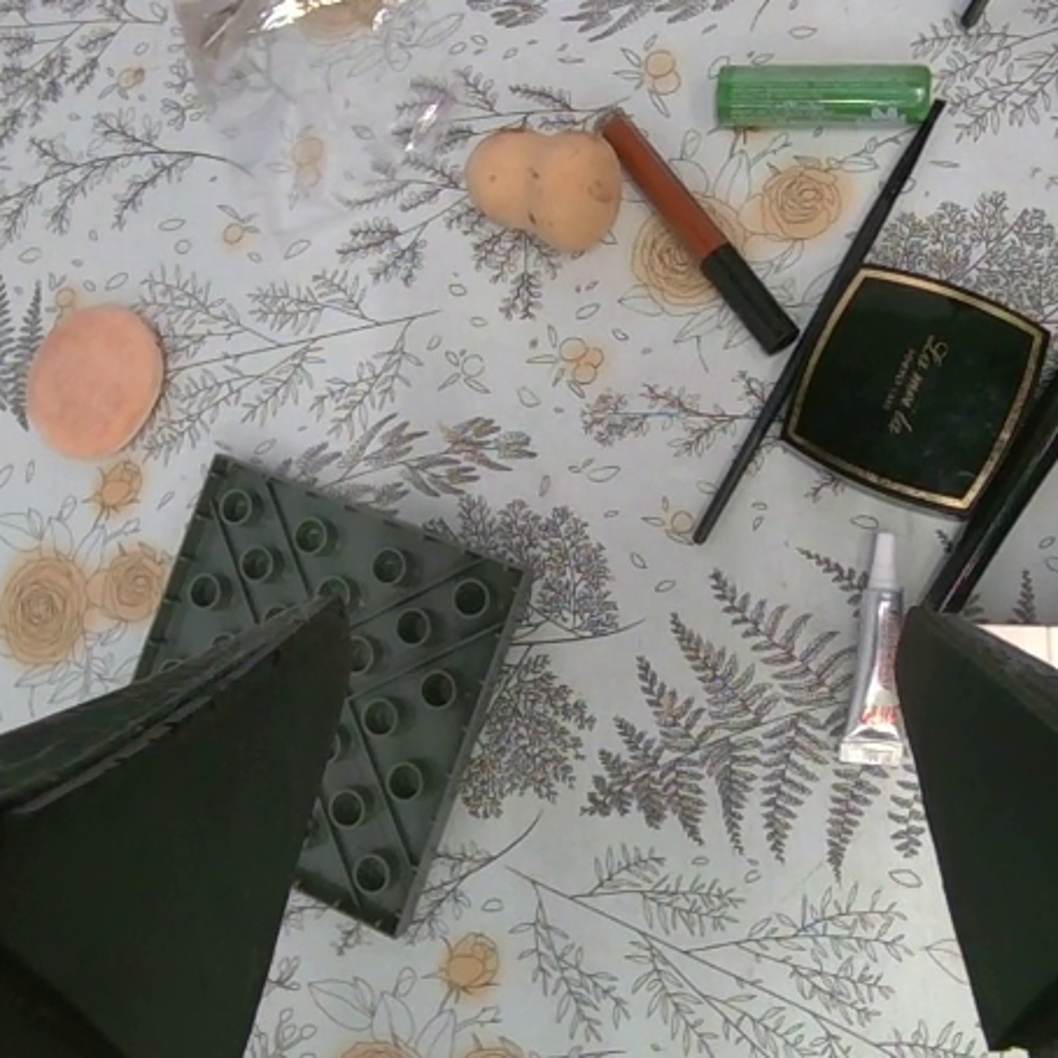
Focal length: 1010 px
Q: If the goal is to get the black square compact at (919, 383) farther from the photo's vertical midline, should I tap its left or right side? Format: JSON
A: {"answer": "left"}
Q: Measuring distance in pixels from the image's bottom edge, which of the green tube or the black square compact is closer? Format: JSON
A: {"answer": "the black square compact"}
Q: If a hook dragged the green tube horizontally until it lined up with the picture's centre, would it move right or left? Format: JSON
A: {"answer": "left"}
